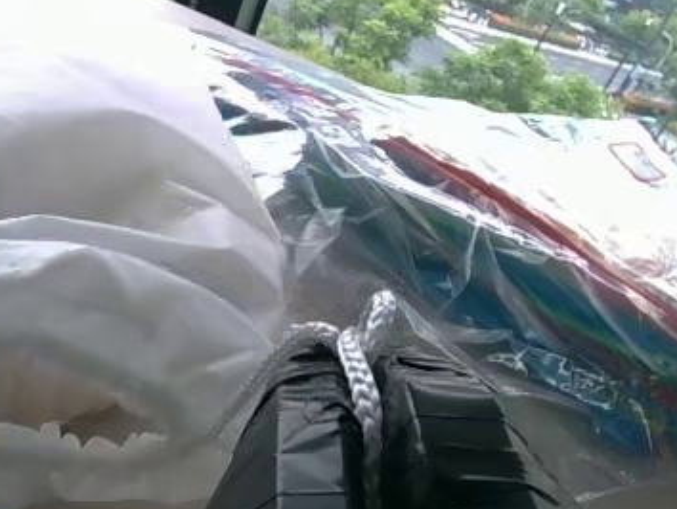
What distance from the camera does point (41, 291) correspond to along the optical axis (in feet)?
0.377

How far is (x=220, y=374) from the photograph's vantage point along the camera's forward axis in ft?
0.425

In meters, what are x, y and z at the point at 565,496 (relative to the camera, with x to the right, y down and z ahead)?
(0.020, 0.022, 0.068)

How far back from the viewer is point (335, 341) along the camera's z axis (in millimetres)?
91

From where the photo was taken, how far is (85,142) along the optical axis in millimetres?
169

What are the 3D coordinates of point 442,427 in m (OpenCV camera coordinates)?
(0.010, 0.016, 0.071)

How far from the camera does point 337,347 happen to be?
3.52 inches

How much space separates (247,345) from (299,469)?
71mm

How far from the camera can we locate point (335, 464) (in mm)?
66

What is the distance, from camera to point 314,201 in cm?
25.1

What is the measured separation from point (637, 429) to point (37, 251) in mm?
209

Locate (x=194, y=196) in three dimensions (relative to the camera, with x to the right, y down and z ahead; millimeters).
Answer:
(-33, -13, 172)

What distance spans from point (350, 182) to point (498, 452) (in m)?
0.190

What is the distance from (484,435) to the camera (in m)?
0.071

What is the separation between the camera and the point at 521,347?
0.238 metres

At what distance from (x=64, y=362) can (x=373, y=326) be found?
0.168 ft
